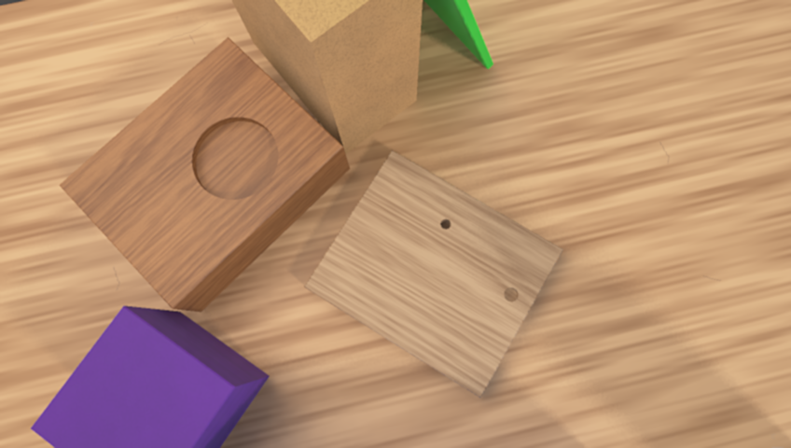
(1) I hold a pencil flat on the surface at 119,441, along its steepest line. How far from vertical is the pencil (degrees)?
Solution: 90 deg
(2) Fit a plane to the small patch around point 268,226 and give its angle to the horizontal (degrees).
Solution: 90 deg
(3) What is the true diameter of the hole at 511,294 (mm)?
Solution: 7 mm
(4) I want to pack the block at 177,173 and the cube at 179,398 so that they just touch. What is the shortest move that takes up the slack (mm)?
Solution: 5 mm
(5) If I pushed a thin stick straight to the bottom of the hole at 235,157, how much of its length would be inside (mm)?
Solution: 5 mm
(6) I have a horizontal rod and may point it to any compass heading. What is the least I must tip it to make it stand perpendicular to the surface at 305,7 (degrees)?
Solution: 90 deg
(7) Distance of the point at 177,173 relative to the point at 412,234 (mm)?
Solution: 110 mm
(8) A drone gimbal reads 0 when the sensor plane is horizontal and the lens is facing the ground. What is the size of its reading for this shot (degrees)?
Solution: 12 deg
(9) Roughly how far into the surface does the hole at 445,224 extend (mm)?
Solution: 8 mm
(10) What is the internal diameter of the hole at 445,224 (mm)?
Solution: 5 mm
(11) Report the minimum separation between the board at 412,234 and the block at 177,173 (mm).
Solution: 15 mm
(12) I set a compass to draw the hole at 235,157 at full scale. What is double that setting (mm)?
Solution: 39 mm
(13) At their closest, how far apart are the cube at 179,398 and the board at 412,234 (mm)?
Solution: 43 mm
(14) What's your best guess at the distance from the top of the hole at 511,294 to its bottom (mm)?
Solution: 3 mm
